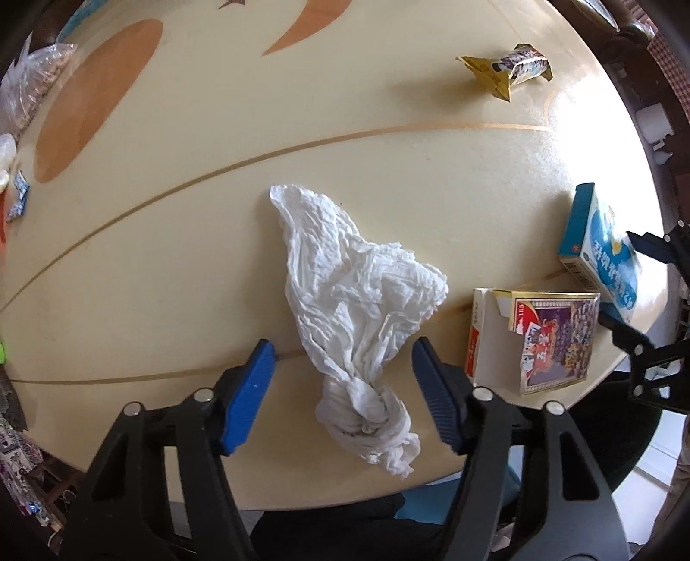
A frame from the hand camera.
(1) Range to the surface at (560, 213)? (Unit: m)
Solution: 0.132 m.
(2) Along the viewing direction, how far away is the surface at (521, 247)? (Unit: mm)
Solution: 130 mm or so.
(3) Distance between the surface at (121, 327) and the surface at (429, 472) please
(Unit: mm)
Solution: Around 218 mm, point to point.
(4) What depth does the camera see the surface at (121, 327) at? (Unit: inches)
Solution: The depth is 4.7 in.
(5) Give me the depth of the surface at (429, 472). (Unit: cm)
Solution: 13.2 cm.
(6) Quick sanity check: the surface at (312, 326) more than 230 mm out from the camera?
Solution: no
